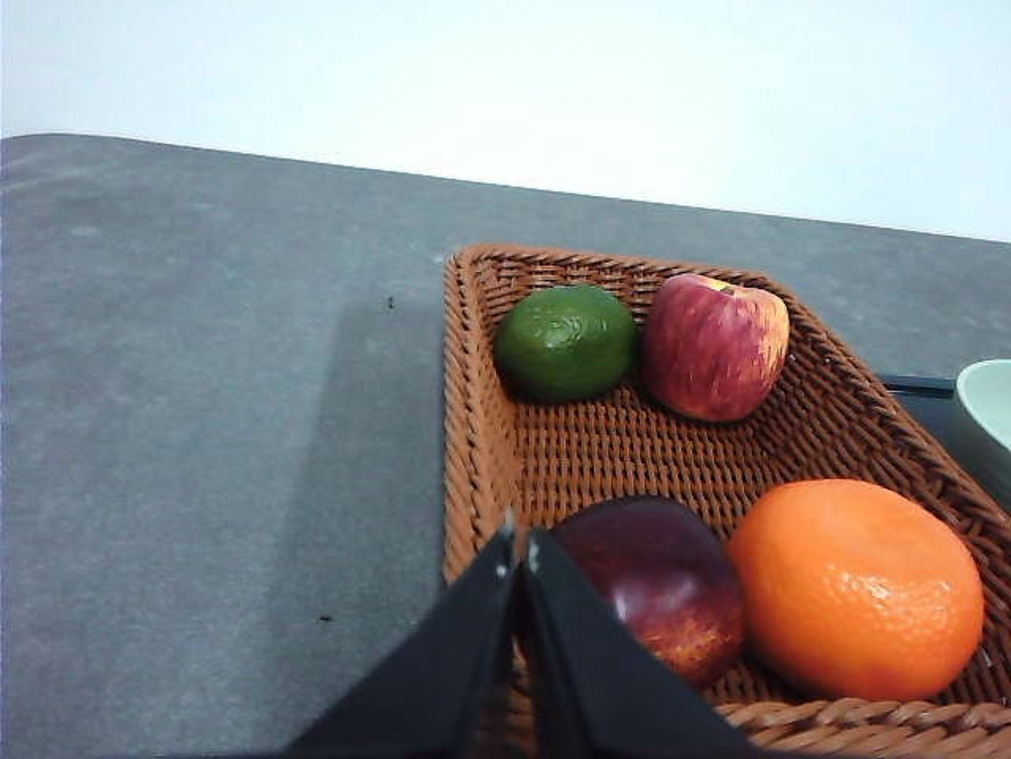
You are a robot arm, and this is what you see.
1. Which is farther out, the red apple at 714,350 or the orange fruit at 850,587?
The farther one is the red apple.
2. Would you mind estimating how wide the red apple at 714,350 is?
Around 6.6 centimeters, I'd say.
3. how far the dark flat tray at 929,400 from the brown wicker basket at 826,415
I'd say 16.3 centimeters.
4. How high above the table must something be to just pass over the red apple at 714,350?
Its top is 8.1 centimeters up.
